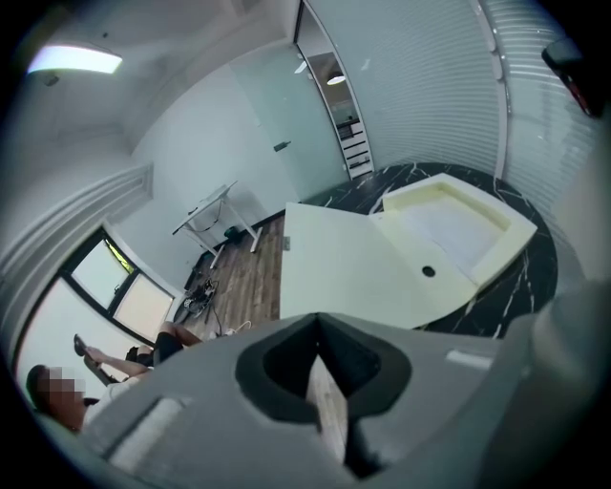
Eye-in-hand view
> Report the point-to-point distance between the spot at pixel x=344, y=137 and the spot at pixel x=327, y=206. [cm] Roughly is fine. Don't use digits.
two hundred fifteen centimetres
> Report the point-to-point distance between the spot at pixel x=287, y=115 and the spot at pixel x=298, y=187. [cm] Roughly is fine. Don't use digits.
one hundred centimetres
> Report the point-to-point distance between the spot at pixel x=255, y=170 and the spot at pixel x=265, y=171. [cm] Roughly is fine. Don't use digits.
fifteen centimetres
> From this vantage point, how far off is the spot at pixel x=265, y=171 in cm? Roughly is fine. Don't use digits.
one hundred ninety-one centimetres
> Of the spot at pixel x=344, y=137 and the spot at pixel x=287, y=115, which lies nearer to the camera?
the spot at pixel x=287, y=115
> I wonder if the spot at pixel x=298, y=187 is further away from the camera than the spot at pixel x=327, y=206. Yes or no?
yes
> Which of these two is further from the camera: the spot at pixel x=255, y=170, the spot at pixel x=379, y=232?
the spot at pixel x=255, y=170
